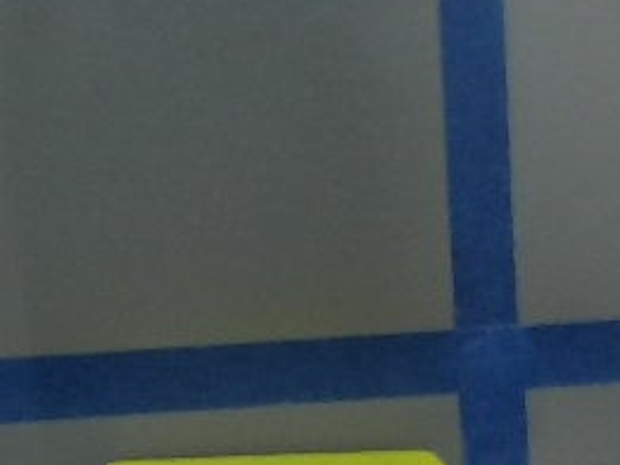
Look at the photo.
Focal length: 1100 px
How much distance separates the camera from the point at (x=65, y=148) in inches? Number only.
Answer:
6
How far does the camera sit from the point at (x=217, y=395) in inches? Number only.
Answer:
7
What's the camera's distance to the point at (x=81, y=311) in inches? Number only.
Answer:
7
